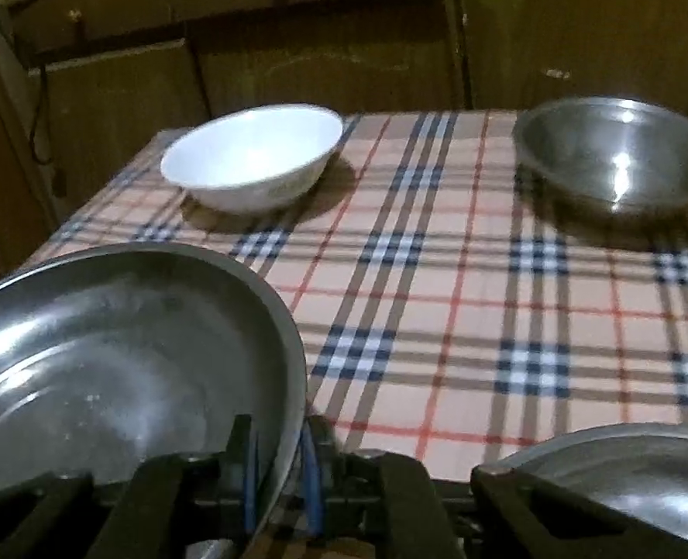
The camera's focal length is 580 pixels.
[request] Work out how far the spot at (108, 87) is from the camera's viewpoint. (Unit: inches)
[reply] 33.7 in.
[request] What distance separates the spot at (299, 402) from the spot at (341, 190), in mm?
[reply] 352 mm.
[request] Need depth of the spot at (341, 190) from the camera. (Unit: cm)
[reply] 47.9 cm.
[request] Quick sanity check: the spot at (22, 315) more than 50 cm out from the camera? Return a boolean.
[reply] False
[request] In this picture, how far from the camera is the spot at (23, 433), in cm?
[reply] 19.5 cm.
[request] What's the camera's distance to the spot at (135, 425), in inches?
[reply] 7.6 in.
